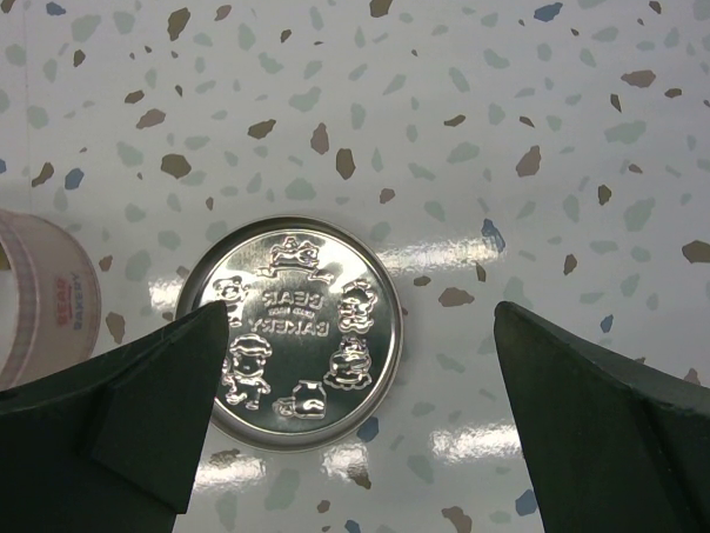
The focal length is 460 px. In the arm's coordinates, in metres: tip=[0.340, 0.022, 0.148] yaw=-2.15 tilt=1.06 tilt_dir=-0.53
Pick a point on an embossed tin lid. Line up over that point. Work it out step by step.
Embossed tin lid: pixel (314, 314)
Going straight down, the gripper lands at: (380, 326)
Gap right in the picture ≈ -0.040 m
Gap up in the picture ≈ 0.008 m
Picture right, in the arm's axes = (cos(yaw), sin(yaw)) = (cos(-2.15), sin(-2.15)) = (-0.547, -0.837)
Picture up, in the arm's axes = (-sin(yaw), cos(yaw)) = (0.837, -0.547)
Move = gap right × picture right + gap up × picture up = -0.040 × (-0.547, -0.837) + 0.008 × (0.837, -0.547) = (0.029, 0.029) m
New position = tip + move = (0.340, 0.022) + (0.029, 0.029) = (0.369, 0.051) m
Distance to move = √(0.029² + 0.029²) = 0.041 m
Lined up to begin with (within 0.02 m)? 0.041 ≥ 0.02, so no
